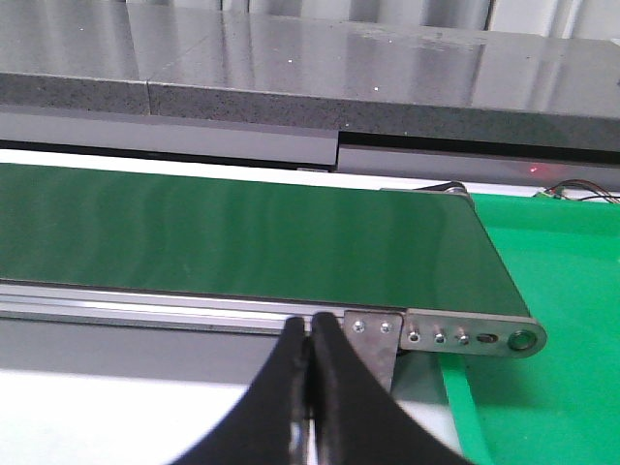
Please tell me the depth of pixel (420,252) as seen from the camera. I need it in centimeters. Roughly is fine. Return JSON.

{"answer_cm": 33}

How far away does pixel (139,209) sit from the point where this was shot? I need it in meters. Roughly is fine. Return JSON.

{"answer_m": 0.35}

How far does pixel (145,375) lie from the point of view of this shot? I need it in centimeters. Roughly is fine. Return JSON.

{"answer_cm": 31}

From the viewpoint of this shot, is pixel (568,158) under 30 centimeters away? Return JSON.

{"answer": false}

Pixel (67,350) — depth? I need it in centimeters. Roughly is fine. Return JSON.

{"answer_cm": 32}

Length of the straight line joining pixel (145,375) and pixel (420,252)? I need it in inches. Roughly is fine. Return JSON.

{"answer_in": 8}

